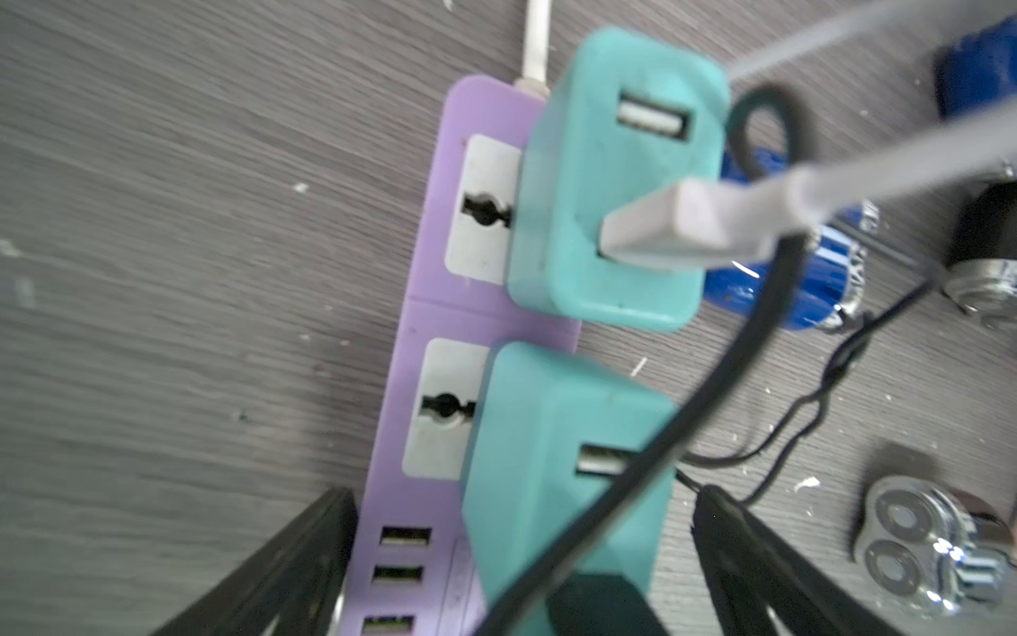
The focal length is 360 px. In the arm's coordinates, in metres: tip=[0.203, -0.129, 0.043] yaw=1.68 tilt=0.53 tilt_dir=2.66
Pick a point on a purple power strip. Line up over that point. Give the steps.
Purple power strip: at (457, 308)
Going straight down, the gripper lands at: (489, 456)
Offset right in the picture ≈ -0.016 m
Offset up in the picture ≈ 0.050 m
Picture right, in the arm's axes = (cos(yaw), sin(yaw)) = (cos(1.68), sin(1.68)) = (-0.109, 0.994)
Picture up, in the arm's axes = (-sin(yaw), cos(yaw)) = (-0.994, -0.109)
Move = offset right × picture right + offset up × picture up = -0.016 × (-0.109, 0.994) + 0.050 × (-0.994, -0.109) = (-0.048, -0.021) m
New position = tip + move = (0.203, -0.129) + (-0.048, -0.021) = (0.155, -0.150) m
Length of the move = √((-0.048)² + (-0.021)²) = 0.052 m
Lined up to begin with (within 0.02 m)? 0.052 ≥ 0.02, so no
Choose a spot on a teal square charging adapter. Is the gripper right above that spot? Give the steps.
Teal square charging adapter: at (630, 126)
Going straight down, the gripper lands at: (489, 456)
Offset right in the picture ≈ 0.010 m
Offset up in the picture ≈ 0.080 m
Picture right, in the arm's axes = (cos(yaw), sin(yaw)) = (cos(1.68), sin(1.68)) = (-0.109, 0.994)
Picture up, in the arm's axes = (-sin(yaw), cos(yaw)) = (-0.994, -0.109)
Move = offset right × picture right + offset up × picture up = 0.010 × (-0.109, 0.994) + 0.080 × (-0.994, -0.109) = (-0.081, 0.001) m
New position = tip + move = (0.203, -0.129) + (-0.081, 0.001) = (0.122, -0.128) m
Length of the move = √((-0.081)² + 0.001²) = 0.081 m
Lined up (within 0.02 m)? 0.081 ≥ 0.02, so no
